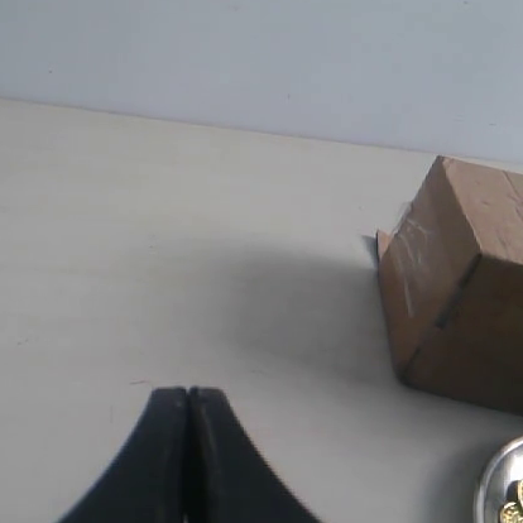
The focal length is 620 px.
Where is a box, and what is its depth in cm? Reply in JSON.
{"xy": [488, 257], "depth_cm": 33.6}
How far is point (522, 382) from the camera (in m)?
0.377
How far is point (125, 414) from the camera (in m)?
0.341
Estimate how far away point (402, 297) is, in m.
0.428
